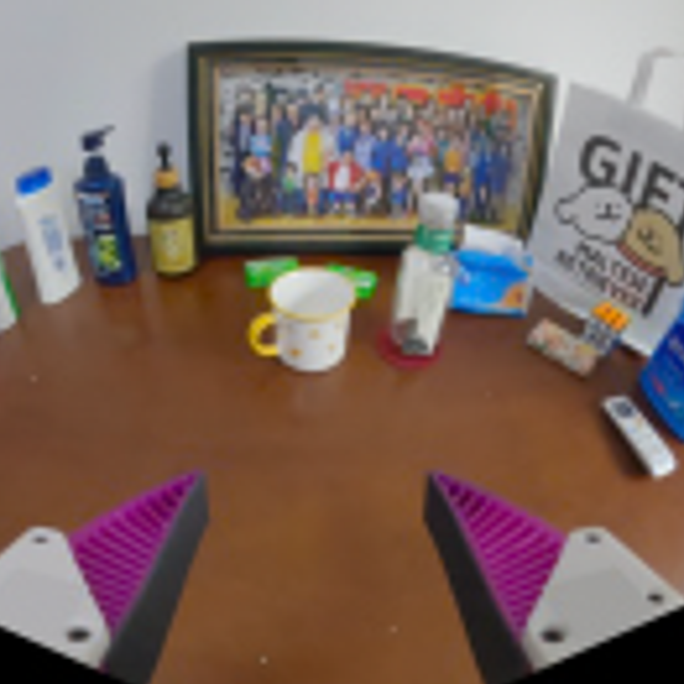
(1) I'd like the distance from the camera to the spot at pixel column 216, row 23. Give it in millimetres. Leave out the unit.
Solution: 554
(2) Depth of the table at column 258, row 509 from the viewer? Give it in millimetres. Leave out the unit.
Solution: 396
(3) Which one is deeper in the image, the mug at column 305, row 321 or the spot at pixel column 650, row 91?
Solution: spot at pixel column 650, row 91
